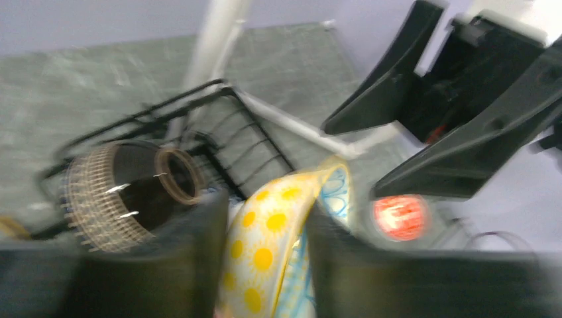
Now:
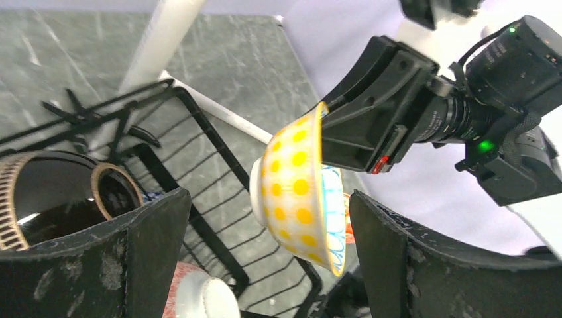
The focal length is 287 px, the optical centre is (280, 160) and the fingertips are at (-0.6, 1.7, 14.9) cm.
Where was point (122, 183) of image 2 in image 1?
[181, 165]
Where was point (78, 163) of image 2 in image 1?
[147, 149]
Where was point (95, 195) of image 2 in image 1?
[159, 170]
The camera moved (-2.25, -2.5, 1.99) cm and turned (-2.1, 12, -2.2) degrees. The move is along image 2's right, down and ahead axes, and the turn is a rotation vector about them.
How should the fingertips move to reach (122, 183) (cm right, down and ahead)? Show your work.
Match in image 1: (181, 165)
Lens distortion: small
With the camera's turn undone = (181, 165) rotated by (2.1, -12, 2.2) degrees = (107, 149)
Disparity in y = 149 - 183 = -34 px
Pixels from centre = 149 - 160 = -11 px
Depth = (focal length · move down - pixels from centre · move ahead) / disparity = (287 · (-2.5) - (-11) · 1.99) / (-34) = (-717.5 - (-21.89)) / (-34) = -695.61 / (-34) = 20.5 cm
Right of the camera = (x - centre x) · depth / focal length = (122 - 280) · 20.5 / 287 = -11.3 cm
Down from the camera = (y - centre y) · depth / focal length = (183 - 160) · 20.5 / 287 = 1.6 cm
From the fingertips = (right, down, depth) - fingertips = (-11.3, 1.6, 20.5) - (-0.6, 1.7, 14.9) = (-10.7, -0.1, 5.6) cm
Between the fingers? no
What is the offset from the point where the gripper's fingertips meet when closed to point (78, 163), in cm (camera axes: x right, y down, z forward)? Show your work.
Match in image 1: (147, 149)
Lens distortion: small
With the camera's turn undone = (147, 149) rotated by (2.1, -12, 2.2) degrees = (65, 129)
Disparity in y = 129 - 163 = -34 px
Pixels from centre = 129 - 160 = -31 px
Depth = (focal length · move down - pixels from centre · move ahead) / disparity = (287 · (-2.5) - (-31) · 1.99) / (-34) = (-717.5 - (-61.69)) / (-34) = -655.81 / (-34) = 19.3 cm
Right of the camera = (x - centre x) · depth / focal length = (78 - 280) · 19.3 / 287 = -13.6 cm
Down from the camera = (y - centre y) · depth / focal length = (163 - 160) · 19.3 / 287 = 0.2 cm
From the fingertips = (right, down, depth) - fingertips = (-13.6, 0.2, 19.3) - (-0.6, 1.7, 14.9) = (-13.0, -1.5, 4.4) cm
Between the fingers? no
